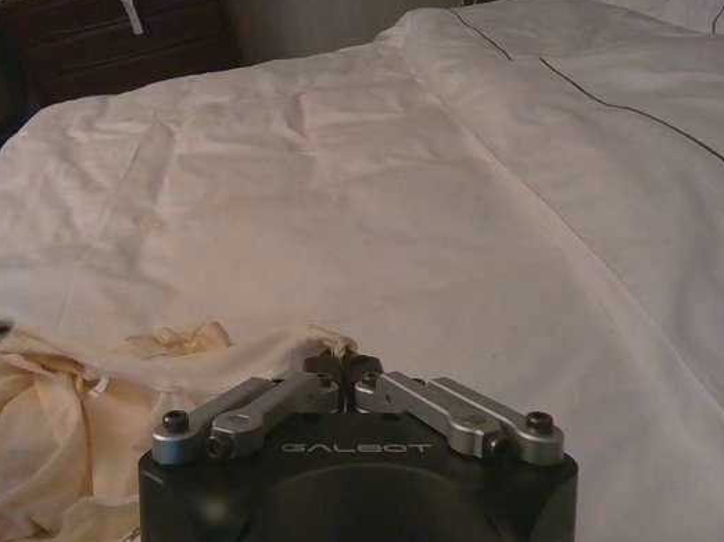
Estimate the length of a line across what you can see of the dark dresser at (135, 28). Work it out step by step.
Physical size ≈ 113.5 cm
Edges: (19, 57), (224, 7)
Apparent size = √((224 − 19)² + (57 − 7)²) = 211 px
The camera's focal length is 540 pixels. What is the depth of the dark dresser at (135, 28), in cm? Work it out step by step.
Depth = focal length × physical size ÷ apparent size = 540 × 113.5 ÷ 211 = 290.5 cm
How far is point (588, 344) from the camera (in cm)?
47.6
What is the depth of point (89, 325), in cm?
67.7
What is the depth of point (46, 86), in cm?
299.6
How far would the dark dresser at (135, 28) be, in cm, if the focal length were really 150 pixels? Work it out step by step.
Depth = focal length × physical size ÷ apparent size = 150 × 113.5 ÷ 211 = 80.7 cm
